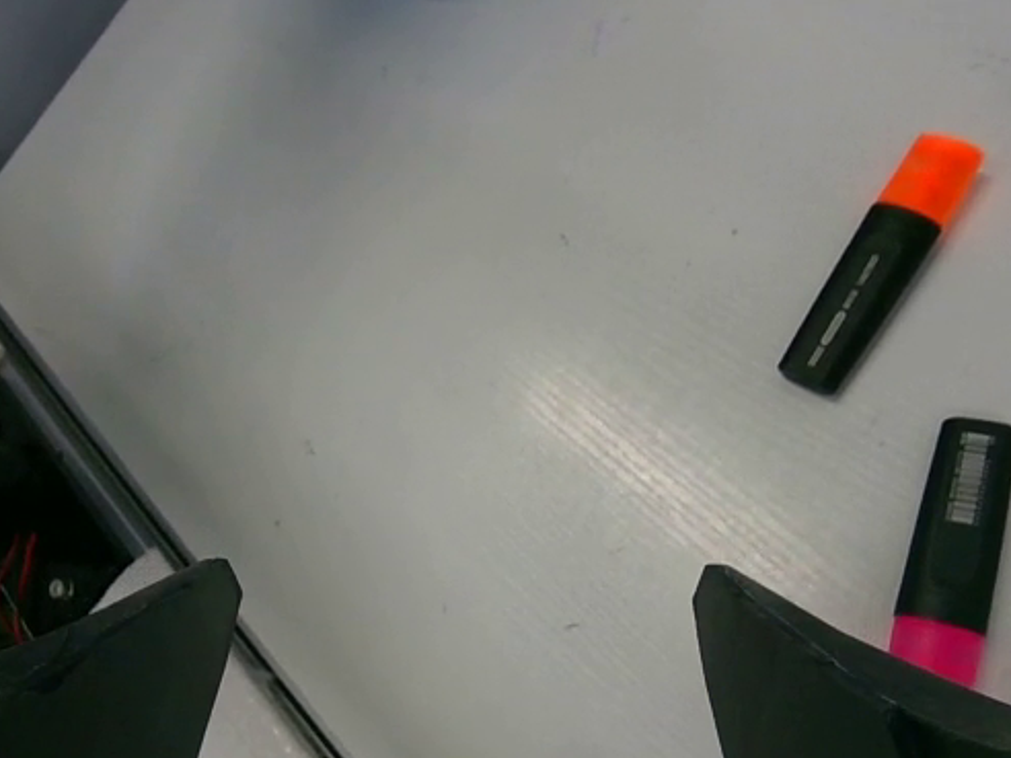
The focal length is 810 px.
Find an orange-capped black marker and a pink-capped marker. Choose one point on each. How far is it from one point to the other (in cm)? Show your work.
Orange-capped black marker: at (896, 237), depth ~ 29.6 cm
Pink-capped marker: at (948, 588), depth ~ 26.0 cm
Gap across the image ~ 12.5 cm
Depth gap = 29.6 - 26.0 = 3.6 cm
Distance = sqrt(gap across the image**2 + depth gap**2) = sqrt(12.5**2 + 3.6**2) = 13.0 cm
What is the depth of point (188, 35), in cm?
53.7
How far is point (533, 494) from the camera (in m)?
0.346
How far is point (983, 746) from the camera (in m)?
0.067
